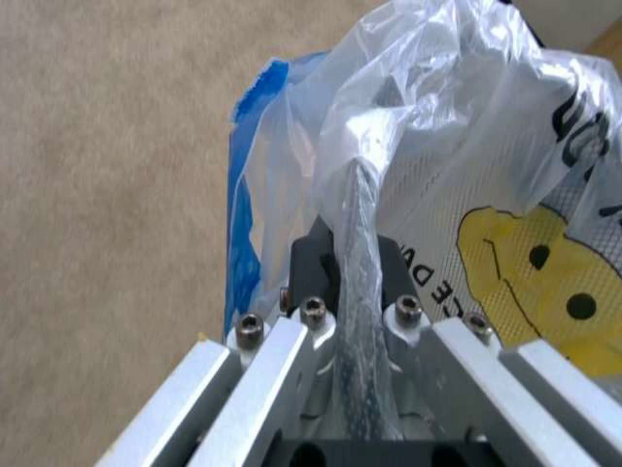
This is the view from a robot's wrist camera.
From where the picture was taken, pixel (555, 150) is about 17.4 cm away.
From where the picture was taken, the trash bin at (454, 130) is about 16.6 cm away.
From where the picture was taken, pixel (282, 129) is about 16.6 cm away.
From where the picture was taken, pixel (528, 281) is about 21.0 cm away.
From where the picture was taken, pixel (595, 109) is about 16.0 cm away.
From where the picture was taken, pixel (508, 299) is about 21.8 cm away.
